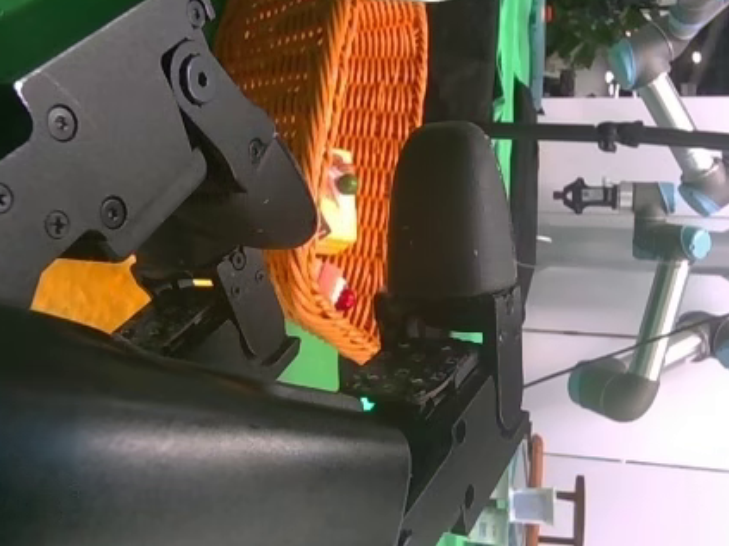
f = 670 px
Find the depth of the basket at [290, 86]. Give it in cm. 30.8 cm.
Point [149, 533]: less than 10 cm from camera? Yes.
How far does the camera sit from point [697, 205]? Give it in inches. 65.9 in.
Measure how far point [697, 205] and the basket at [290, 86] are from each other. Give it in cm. 163.6 cm.
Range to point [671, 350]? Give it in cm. 162.5 cm.
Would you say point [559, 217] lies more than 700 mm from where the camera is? Yes.
